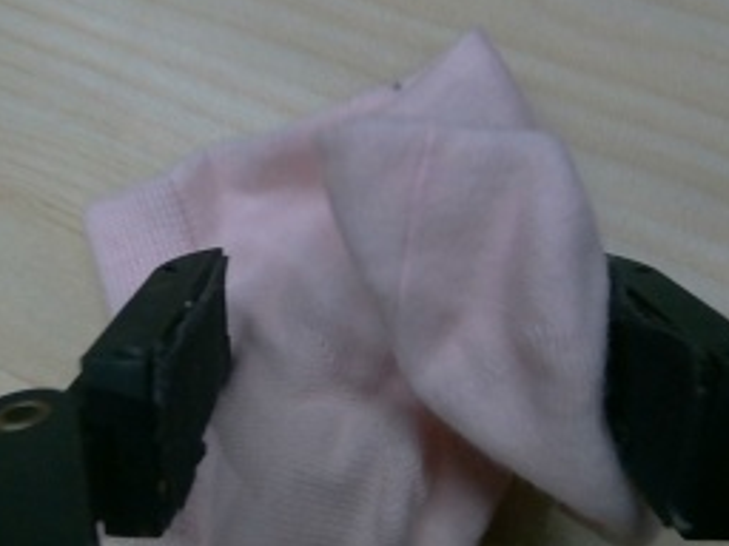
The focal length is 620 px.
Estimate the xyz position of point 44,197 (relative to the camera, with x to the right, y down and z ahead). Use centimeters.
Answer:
(-6.8, -1.6, 12.9)

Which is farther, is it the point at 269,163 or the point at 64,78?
the point at 64,78

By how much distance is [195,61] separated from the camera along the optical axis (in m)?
0.138

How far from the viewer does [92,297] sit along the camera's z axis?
0.123m

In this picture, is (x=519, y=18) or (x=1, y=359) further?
(x=519, y=18)

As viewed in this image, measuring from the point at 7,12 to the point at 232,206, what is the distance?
3.44 inches

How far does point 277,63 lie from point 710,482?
114 millimetres

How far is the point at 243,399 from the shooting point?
0.298 feet

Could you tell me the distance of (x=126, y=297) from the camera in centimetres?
11.9

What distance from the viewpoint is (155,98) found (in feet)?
0.445

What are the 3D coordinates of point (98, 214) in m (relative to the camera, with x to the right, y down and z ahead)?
(-0.055, -0.012, 0.125)

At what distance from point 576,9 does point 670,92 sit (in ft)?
0.094

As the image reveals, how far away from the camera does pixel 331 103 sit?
0.134m

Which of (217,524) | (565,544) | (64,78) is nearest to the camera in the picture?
(217,524)

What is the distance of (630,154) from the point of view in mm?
134

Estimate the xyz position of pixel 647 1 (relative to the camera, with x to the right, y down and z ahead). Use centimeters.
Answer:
(6.6, -6.4, 14.4)

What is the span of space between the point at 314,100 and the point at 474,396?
77 mm

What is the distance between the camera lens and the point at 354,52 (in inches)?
5.48

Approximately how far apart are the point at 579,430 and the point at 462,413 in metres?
0.019

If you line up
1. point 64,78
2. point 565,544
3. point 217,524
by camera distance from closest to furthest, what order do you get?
1. point 217,524
2. point 565,544
3. point 64,78

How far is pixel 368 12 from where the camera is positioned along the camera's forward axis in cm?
14.2

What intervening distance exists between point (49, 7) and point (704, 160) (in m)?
0.153

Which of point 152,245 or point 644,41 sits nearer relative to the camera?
point 152,245
